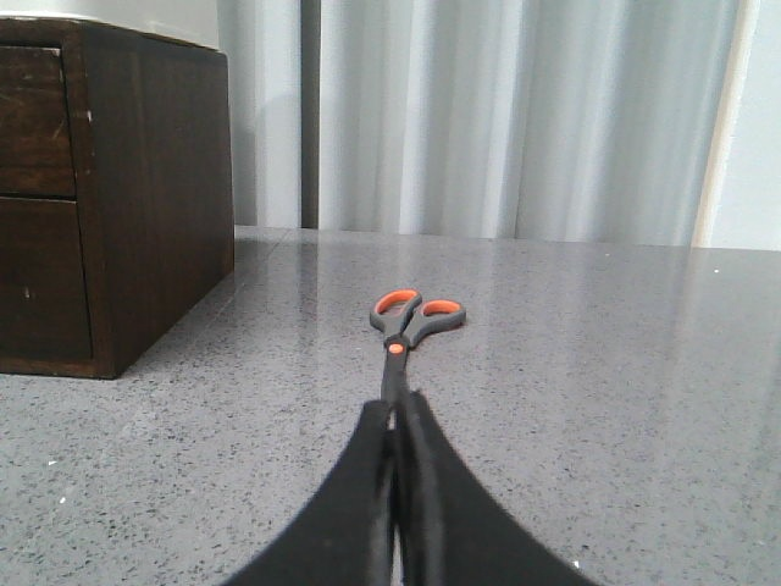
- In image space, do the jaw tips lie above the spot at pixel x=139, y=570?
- yes
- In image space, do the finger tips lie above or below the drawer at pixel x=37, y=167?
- below
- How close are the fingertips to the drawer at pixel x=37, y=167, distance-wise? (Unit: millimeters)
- approx 308 millimeters
